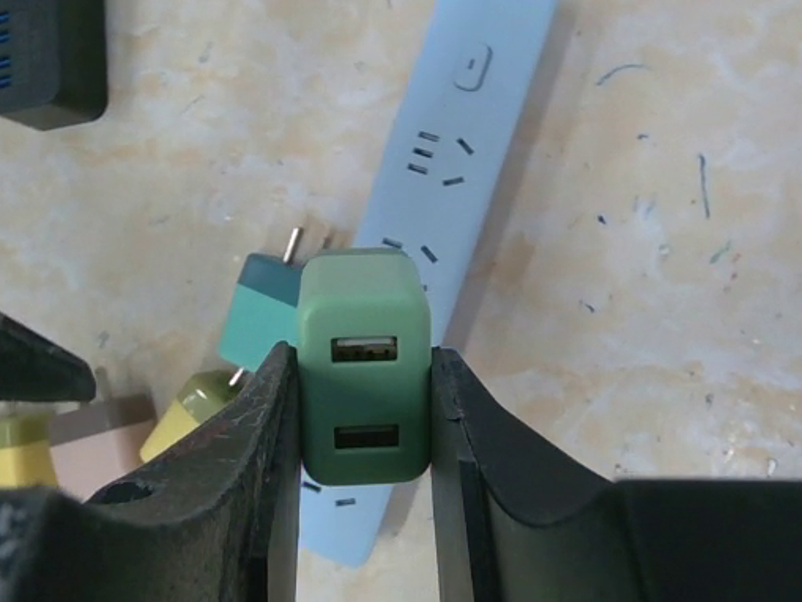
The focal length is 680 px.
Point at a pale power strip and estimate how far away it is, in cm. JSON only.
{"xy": [457, 117], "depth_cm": 25.3}
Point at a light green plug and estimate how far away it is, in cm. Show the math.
Location: (364, 320)
Edges: (300, 367), (429, 367)
Size in pixels = 429 - 300 = 129 px
Physical size ~ 2.4 cm
Distance from the camera = focal length * physical size / size in pixels = 680 * 2.4 / 129 = 12.7 cm
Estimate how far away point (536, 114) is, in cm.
27.4
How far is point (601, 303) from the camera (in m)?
0.261
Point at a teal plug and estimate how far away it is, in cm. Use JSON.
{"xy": [263, 309], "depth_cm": 27.3}
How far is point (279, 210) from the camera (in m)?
0.304
